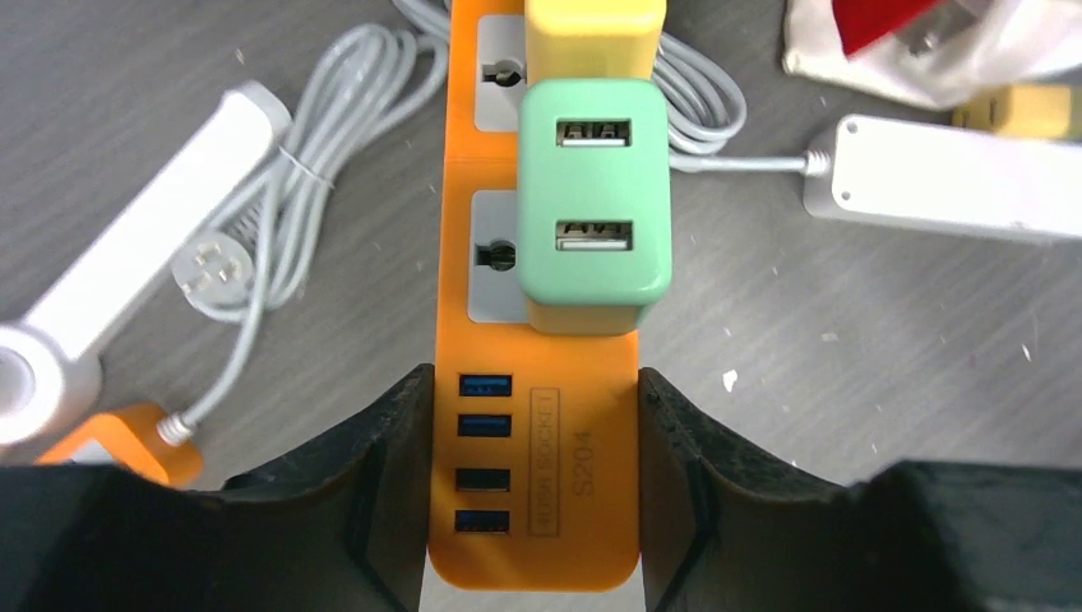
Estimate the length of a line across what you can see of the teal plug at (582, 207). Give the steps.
Real size ≈ 2.7 cm
Edge pixels: (519, 207), (670, 207)
Apparent size = 670 − 519 = 151 px
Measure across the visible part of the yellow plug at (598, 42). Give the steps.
Real size ≈ 2.6 cm
Edge pixels: (526, 42), (659, 42)
Apparent size = 659 − 526 = 133 px
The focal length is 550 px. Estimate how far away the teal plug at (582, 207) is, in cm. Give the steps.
Depth = focal length × real size / apparent size = 550 × 2.7 / 151 = 9.8 cm
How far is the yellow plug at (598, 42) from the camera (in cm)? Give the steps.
Depth = focal length × real size / apparent size = 550 × 2.6 / 133 = 10.8 cm
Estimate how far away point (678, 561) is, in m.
0.09
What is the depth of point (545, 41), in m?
0.11
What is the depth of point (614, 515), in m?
0.12
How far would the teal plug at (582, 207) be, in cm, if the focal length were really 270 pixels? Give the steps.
Depth = focal length × real size / apparent size = 270 × 2.7 / 151 = 4.8 cm
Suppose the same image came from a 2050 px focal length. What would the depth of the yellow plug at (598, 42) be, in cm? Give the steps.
Depth = focal length × real size / apparent size = 2050 × 2.6 / 133 = 40.1 cm
